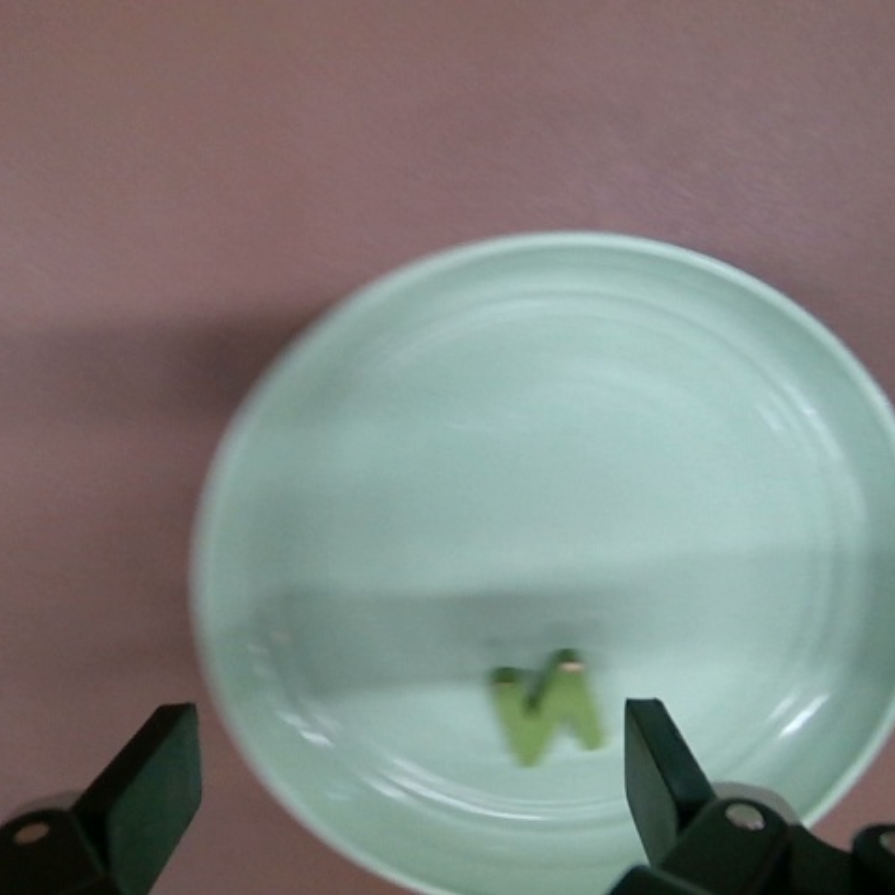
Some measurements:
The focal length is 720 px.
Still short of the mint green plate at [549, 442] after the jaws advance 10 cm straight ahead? No.
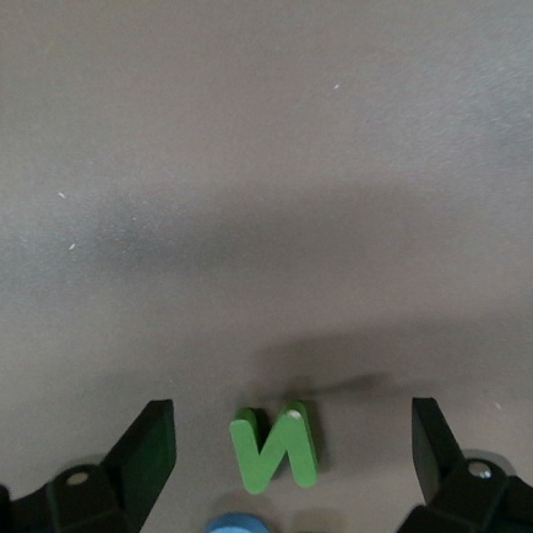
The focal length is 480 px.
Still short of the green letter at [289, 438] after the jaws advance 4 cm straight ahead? No.
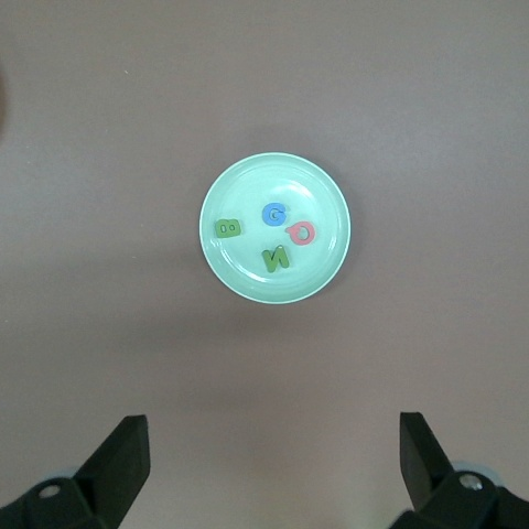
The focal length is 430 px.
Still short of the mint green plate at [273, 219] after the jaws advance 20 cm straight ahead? Yes.
